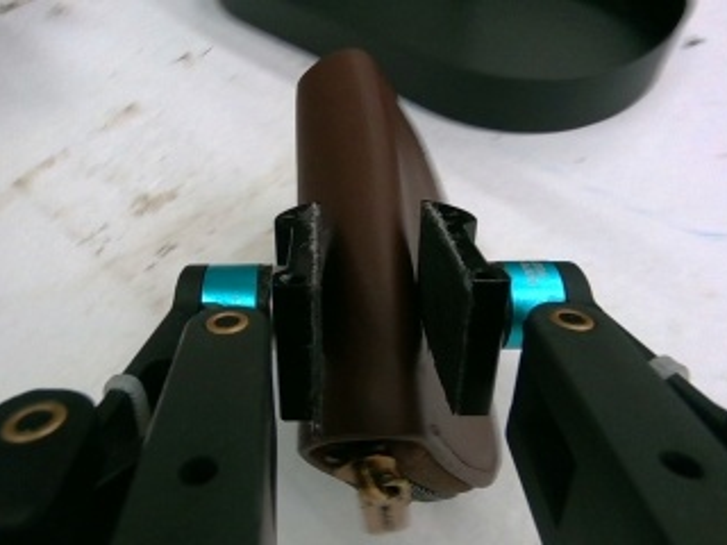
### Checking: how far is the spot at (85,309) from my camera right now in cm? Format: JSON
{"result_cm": 19.1}

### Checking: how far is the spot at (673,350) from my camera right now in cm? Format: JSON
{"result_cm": 17.3}

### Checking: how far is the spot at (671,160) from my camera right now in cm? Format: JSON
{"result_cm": 22.3}

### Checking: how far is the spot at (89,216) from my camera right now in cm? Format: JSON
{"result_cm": 22.0}

